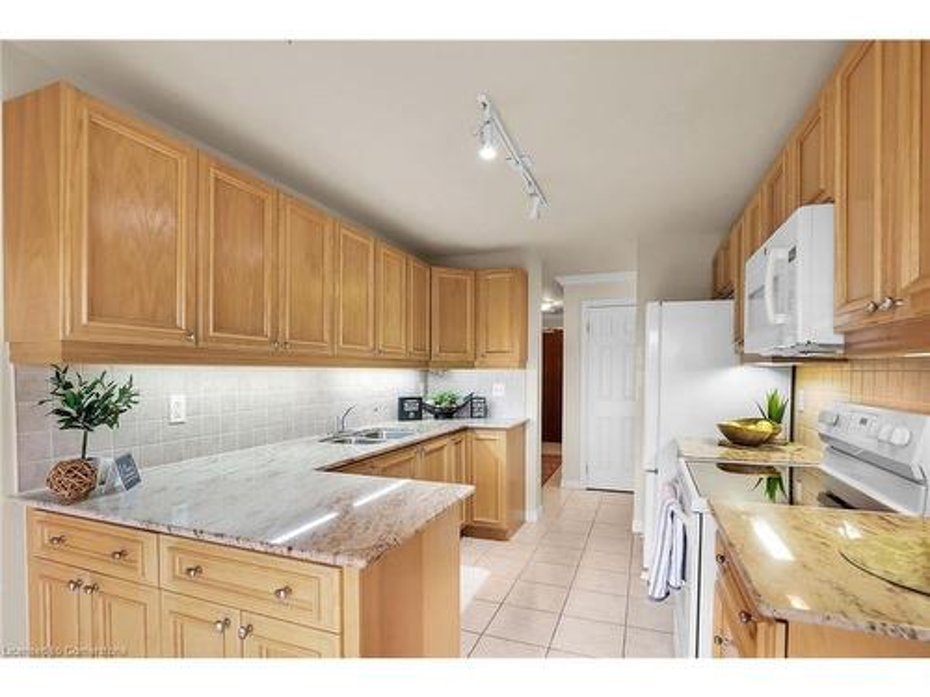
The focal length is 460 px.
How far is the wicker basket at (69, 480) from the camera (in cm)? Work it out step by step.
Edges: (46, 480), (98, 480)
Actual size ≈ 16.0 cm
Apparent size = 98 - 46 = 52 px
Distance = focal length × actual size / apparent size = 460 × 16.0 / 52 = 141.5 cm
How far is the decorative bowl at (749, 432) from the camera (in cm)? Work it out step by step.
Edges: (717, 428), (781, 428)
Actual size ≈ 33.2 cm
Apparent size = 781 - 717 = 64 px
Distance = focal length × actual size / apparent size = 460 × 33.2 / 64 = 238.6 cm
